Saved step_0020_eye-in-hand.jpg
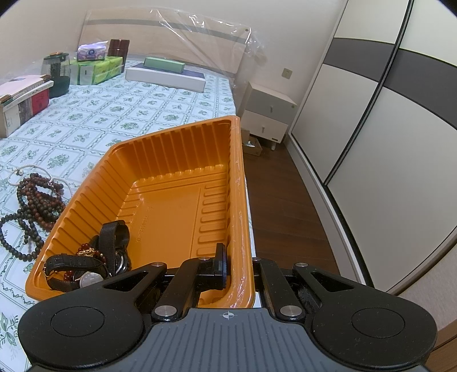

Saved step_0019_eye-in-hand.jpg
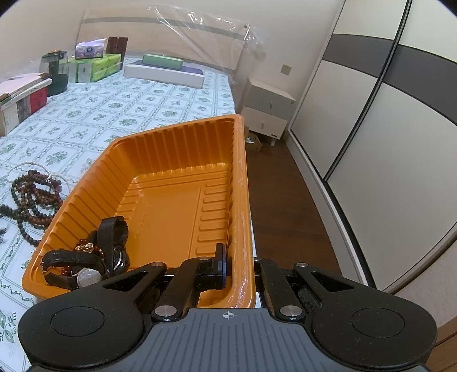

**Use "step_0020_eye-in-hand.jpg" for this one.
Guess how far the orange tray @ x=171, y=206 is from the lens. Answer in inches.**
approximately 10.4 inches

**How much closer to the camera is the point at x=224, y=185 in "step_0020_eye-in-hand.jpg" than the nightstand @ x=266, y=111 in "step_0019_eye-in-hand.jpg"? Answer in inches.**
54.4 inches

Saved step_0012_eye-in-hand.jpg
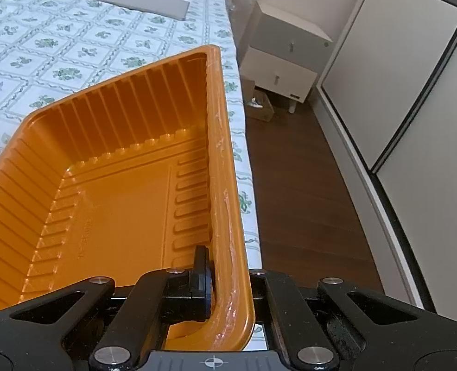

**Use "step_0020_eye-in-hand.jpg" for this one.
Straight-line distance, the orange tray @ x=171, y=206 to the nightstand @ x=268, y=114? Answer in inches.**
approximately 63.5 inches

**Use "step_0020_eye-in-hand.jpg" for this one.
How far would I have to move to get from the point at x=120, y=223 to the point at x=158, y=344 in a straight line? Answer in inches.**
approximately 8.0 inches

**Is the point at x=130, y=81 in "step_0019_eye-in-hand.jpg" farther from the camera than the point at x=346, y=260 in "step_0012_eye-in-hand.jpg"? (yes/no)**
no

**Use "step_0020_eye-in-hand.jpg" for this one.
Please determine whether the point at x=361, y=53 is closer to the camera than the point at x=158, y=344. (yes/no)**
no

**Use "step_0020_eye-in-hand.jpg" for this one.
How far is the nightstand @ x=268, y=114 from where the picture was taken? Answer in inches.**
approximately 65.4 inches

